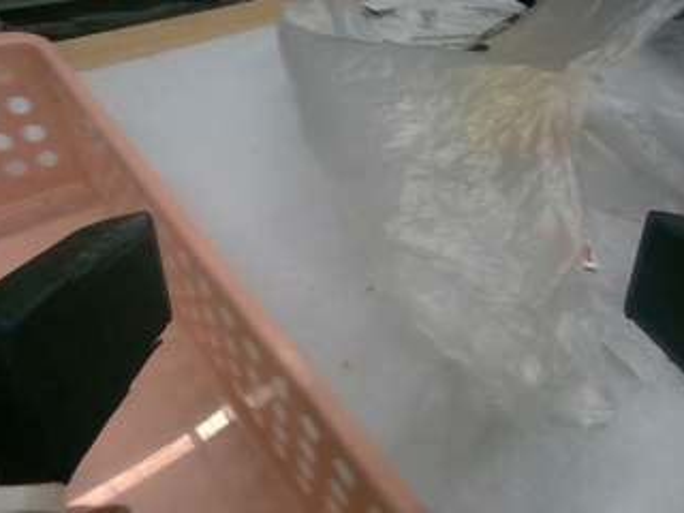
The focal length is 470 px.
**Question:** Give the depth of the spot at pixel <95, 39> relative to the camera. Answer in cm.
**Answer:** about 43.0 centimetres

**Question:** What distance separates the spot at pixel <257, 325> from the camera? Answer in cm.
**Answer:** about 13.3 centimetres

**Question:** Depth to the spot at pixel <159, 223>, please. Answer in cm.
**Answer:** about 17.3 centimetres

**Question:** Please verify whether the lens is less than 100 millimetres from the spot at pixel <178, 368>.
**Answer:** no

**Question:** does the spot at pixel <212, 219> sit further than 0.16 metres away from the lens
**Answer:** yes

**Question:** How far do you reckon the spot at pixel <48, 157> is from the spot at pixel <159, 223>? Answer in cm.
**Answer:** about 13.5 centimetres

